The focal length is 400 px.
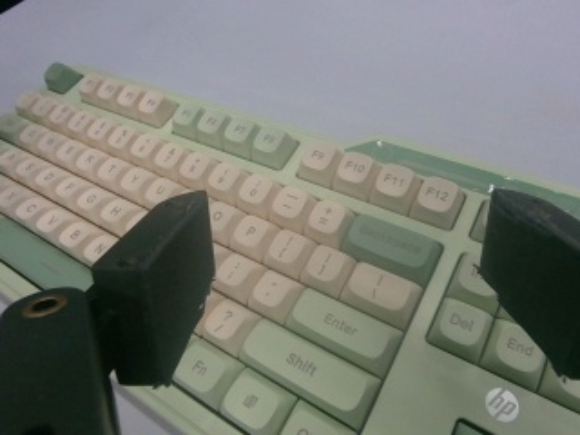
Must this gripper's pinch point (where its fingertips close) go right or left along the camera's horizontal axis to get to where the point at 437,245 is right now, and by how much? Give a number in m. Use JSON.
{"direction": "right", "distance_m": 0.040}

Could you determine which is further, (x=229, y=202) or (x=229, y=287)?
(x=229, y=202)

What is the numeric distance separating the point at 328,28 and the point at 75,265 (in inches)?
10.01

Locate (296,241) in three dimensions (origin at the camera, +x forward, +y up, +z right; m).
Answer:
(0.165, -0.010, 0.003)

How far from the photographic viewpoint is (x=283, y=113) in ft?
0.874

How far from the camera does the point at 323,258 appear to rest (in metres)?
0.158

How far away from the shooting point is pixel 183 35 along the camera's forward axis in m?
0.355

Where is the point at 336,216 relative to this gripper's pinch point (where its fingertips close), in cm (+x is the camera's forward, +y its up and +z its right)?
(5.3, 0.7, 0.2)

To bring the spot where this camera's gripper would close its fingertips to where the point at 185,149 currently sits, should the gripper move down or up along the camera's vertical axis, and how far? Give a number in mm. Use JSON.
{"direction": "up", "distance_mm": 42}

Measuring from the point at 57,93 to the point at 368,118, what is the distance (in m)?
0.212

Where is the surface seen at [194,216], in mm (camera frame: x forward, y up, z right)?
(89, 0, -21)

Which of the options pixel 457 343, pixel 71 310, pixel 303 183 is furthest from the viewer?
pixel 303 183

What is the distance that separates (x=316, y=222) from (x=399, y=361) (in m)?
0.064

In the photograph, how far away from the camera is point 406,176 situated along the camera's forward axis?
0.163 metres

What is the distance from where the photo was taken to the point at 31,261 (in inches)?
7.66

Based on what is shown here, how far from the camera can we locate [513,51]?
25.7 centimetres

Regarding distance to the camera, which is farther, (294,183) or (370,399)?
(294,183)

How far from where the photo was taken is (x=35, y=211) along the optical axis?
0.211 metres

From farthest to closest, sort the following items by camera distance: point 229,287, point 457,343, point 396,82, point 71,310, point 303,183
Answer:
point 396,82, point 303,183, point 229,287, point 457,343, point 71,310

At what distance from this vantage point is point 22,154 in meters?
0.242

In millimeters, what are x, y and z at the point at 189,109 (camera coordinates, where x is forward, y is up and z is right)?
(222, 60, -55)

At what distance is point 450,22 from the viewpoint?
0.290 meters

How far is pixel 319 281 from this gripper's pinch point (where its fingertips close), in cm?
4.8

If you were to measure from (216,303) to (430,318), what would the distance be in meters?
0.083

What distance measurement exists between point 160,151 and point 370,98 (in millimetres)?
137

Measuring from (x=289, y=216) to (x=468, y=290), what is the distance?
0.078m

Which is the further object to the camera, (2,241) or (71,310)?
(2,241)
